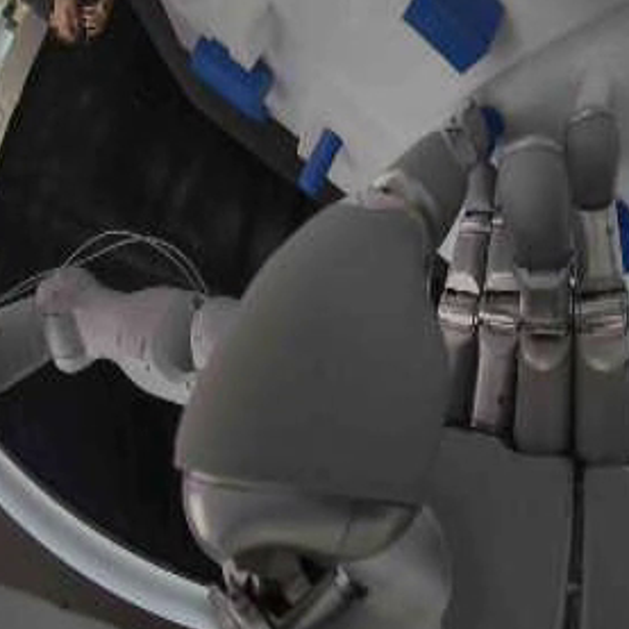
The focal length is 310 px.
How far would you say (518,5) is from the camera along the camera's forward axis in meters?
0.047

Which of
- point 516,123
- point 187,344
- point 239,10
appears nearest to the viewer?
point 516,123

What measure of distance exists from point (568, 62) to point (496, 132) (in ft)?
0.131

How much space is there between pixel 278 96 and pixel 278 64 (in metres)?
0.049

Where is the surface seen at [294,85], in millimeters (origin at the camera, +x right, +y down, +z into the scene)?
(-20, -123, 191)

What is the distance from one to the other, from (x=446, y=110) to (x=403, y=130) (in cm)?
4.0

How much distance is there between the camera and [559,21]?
1.64 inches

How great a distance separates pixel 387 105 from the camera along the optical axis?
0.136m

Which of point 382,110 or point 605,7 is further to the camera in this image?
point 382,110

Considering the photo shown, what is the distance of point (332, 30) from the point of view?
0.372 ft

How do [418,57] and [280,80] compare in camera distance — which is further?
[280,80]

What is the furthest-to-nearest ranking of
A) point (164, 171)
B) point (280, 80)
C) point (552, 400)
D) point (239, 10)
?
point (164, 171), point (280, 80), point (239, 10), point (552, 400)

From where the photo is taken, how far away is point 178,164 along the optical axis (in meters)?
0.792

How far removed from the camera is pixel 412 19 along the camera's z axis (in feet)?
0.191

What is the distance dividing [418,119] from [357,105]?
4.2 centimetres

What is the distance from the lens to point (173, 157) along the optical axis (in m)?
0.782

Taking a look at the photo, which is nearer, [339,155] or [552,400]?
[552,400]

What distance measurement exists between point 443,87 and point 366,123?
0.249 ft

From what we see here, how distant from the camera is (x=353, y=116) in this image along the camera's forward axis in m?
0.171

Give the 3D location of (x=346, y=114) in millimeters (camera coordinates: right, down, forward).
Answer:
(16, -97, 174)

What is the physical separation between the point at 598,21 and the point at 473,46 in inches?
1.37

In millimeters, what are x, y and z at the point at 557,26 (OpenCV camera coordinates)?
(54, -54, 43)

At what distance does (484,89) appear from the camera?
0.283ft
